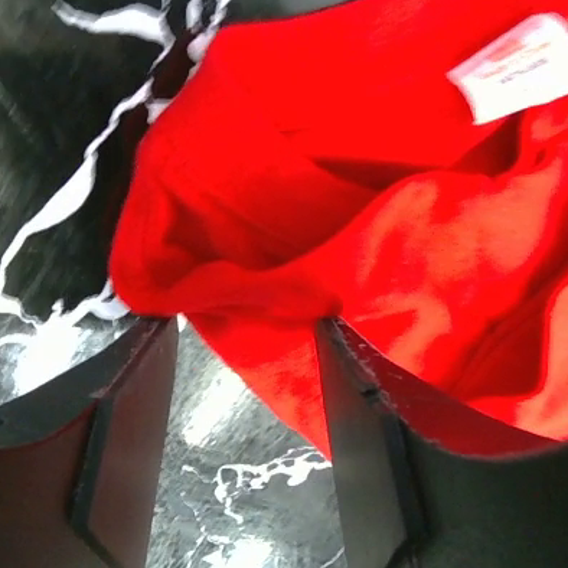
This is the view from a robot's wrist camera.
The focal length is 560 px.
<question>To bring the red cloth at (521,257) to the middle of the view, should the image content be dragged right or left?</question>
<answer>Left.</answer>
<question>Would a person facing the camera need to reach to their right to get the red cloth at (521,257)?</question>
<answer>No.</answer>
